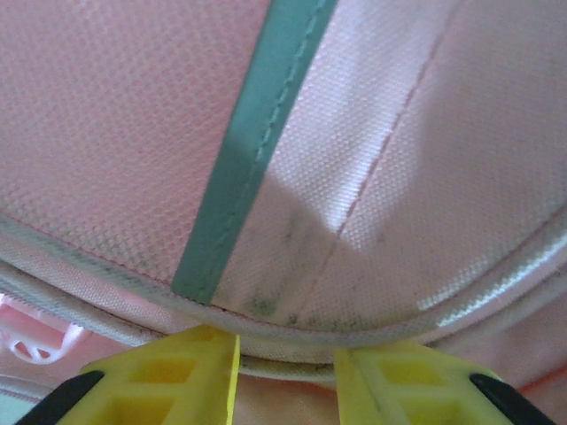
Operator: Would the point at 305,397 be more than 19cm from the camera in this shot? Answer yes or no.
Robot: no
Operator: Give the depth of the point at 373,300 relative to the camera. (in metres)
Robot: 0.075m
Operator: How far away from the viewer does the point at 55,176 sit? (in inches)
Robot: 2.7in
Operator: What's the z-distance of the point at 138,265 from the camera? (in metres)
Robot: 0.072m
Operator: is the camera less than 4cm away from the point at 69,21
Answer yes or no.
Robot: no
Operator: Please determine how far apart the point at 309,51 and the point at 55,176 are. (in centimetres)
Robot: 5.5cm
